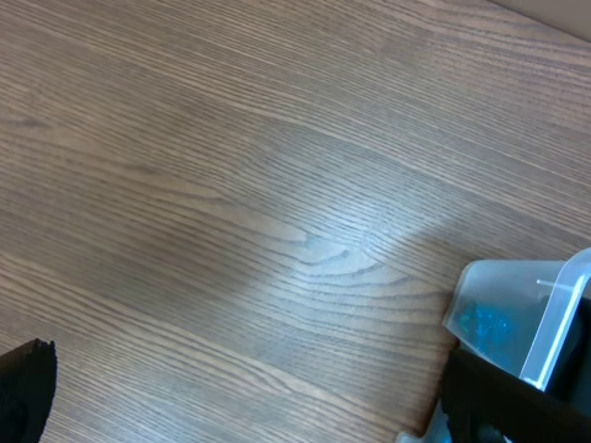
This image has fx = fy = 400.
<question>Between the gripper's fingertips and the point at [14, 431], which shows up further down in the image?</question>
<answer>The point at [14, 431].</answer>
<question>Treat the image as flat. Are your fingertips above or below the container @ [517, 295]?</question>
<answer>Below.</answer>
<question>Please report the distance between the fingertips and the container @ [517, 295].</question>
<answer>27.2 centimeters.</answer>
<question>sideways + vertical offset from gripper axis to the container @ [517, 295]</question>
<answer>19.4 centimeters to the right and 10.0 centimeters down.</answer>
